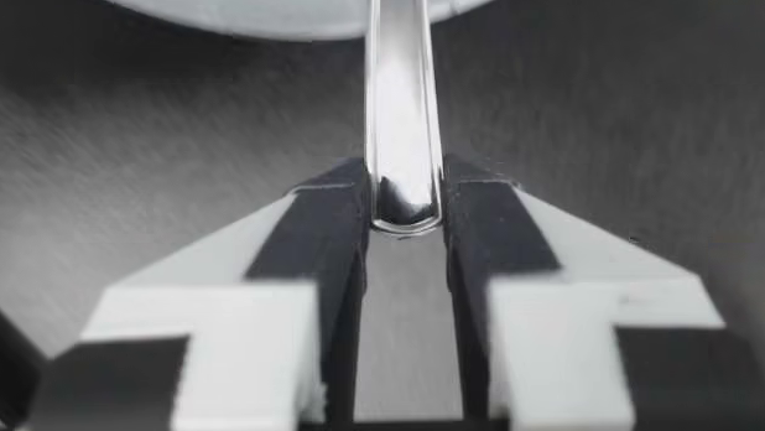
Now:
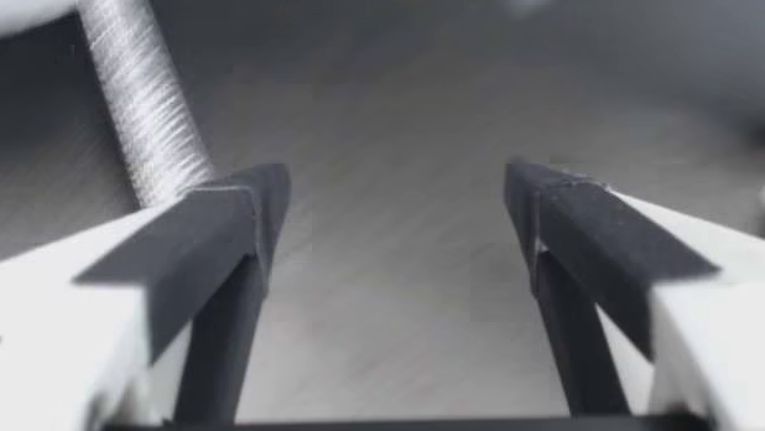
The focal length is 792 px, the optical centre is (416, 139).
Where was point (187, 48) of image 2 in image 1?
[461, 101]
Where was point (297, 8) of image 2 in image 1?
[572, 83]
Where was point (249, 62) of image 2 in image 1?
[513, 125]
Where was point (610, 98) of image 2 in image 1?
out of view
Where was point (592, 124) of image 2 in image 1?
out of view
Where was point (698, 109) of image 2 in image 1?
out of view
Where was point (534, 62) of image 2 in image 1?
out of view
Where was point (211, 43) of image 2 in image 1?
[483, 101]
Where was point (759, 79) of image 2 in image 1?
out of view
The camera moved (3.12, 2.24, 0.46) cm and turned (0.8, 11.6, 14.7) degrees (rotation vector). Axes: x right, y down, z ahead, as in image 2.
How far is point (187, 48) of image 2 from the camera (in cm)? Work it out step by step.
Match in image 1: (461, 101)
Lens distortion: small
Without the rotation = (461, 101) rotated by (-0.8, -11.6, -14.7) degrees = (292, 122)
Parallax in x = 292 - 187 = 105 px
Pixels from centre = 292 - 416 = -124 px
Depth = (focal length × move right - pixels from centre × move ahead) / parallax = (792 × 3.12 - (-124) × 0.46) / 105 = (2471.04 - (-57.04)) / 105 = 2528.08 / 105 = 24.1 cm
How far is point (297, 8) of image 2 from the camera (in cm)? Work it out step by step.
Match in image 1: (572, 83)
Lens distortion: small
Without the rotation = (572, 83) rotated by (-0.8, -11.6, -14.7) degrees = (394, 78)
Parallax in x = 394 - 297 = 97 px
Pixels from centre = 394 - 416 = -22 px
Depth = (focal length × move right - pixels from centre × move ahead) / parallax = (792 × 3.12 - (-22) × 0.46) / 97 = (2471.04 - (-10.12)) / 97 = 2481.16 / 97 = 25.6 cm
